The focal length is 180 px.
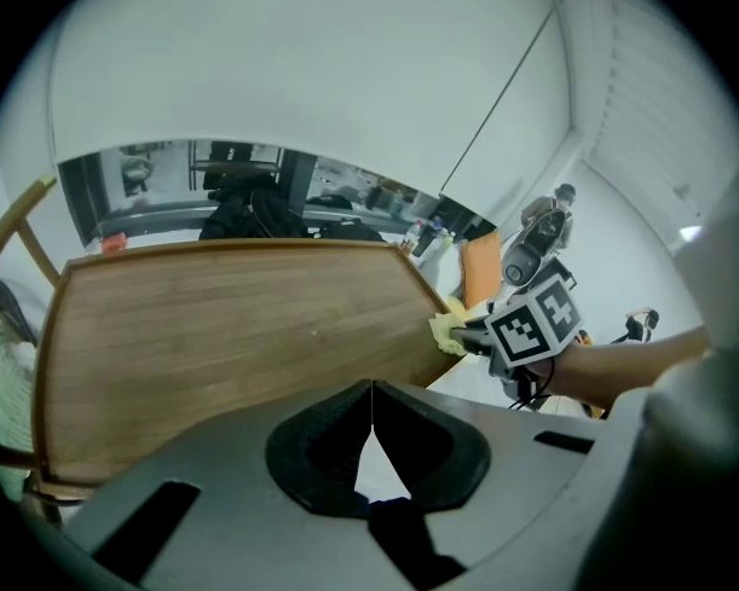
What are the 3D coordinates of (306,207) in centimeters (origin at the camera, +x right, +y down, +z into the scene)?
(-33.7, -47.4, 89.1)

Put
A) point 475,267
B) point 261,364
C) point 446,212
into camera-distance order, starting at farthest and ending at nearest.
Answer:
point 446,212, point 475,267, point 261,364

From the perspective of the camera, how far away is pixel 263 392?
0.514 ft

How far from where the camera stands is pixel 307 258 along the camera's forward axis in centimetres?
29.3

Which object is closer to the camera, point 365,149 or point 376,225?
point 365,149

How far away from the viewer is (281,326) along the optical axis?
0.207m

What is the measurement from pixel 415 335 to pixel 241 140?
0.699 metres

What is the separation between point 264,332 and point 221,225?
537 millimetres

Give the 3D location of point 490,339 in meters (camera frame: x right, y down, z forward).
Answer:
(0.156, 0.057, 0.208)

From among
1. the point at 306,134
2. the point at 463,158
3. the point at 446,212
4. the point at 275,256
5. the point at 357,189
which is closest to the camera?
the point at 275,256

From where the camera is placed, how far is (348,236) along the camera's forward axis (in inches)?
34.51

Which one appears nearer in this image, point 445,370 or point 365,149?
point 445,370

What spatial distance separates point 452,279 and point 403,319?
3.253 ft

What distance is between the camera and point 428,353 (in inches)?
10.96

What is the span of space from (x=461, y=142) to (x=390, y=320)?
1.105 metres

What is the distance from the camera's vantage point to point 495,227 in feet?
6.803

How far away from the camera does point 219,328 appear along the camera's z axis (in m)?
0.170

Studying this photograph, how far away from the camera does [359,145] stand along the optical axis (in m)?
0.579

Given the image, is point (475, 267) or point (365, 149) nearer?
point (365, 149)

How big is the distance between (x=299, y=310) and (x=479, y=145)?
1.349m

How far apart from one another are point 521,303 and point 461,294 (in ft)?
4.057

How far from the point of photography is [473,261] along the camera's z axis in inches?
43.28

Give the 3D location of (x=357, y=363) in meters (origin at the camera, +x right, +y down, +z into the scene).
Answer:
(-0.015, 0.086, 0.223)
